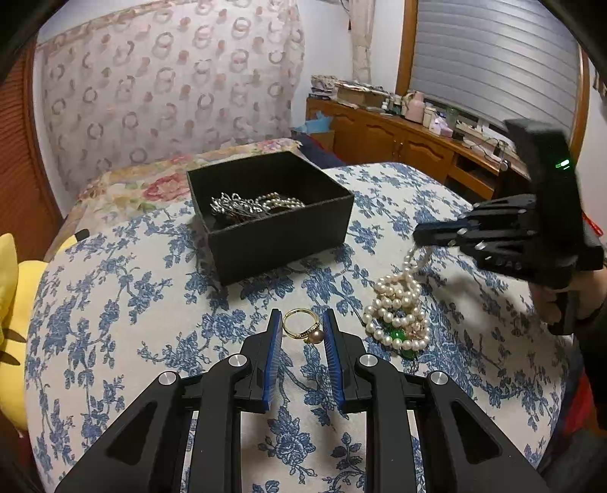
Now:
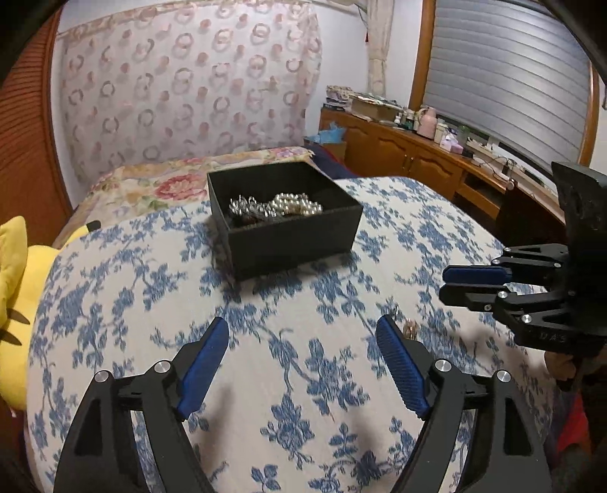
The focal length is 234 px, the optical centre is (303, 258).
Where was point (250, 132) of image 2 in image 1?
[236, 127]
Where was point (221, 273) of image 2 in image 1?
[206, 278]
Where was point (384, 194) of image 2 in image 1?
[375, 181]
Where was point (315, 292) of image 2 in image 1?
[307, 291]
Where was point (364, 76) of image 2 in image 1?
[348, 63]
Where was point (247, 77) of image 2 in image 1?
[229, 72]
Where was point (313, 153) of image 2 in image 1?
[301, 143]
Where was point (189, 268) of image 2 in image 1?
[173, 274]
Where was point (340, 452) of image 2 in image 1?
[343, 463]
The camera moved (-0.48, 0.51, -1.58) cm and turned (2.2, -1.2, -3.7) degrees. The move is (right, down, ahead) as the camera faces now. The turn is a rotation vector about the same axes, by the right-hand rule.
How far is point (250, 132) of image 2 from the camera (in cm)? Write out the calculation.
In image 1: (236, 127)
Lens distortion: too large to triangulate
Depth: about 183.4 cm
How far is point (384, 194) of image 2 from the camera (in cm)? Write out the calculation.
In image 1: (375, 181)
Lens distortion: small
Corrected for the turn = (375, 181) rotated by (-2.2, 1.2, 3.7) degrees = (384, 195)
Parallax in y = 195 - 194 = 1 px, too small to triangulate
Depth: about 37.5 cm
